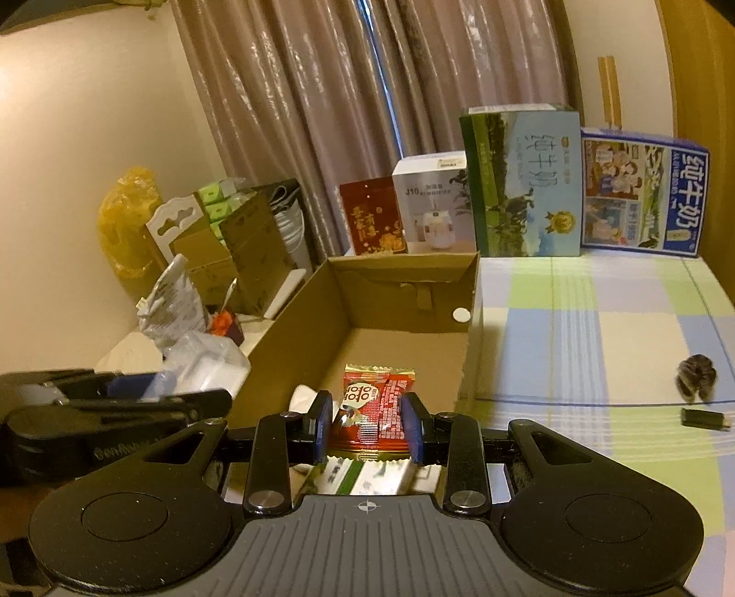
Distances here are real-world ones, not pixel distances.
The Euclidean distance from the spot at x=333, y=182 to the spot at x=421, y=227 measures 113 centimetres.
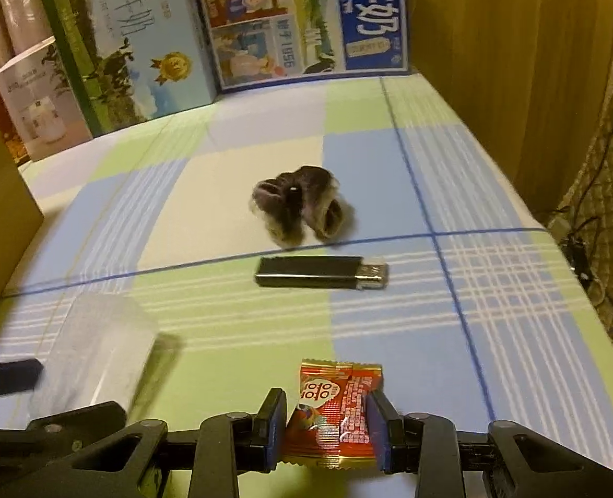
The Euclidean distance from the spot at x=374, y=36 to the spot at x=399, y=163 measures 27 centimetres.
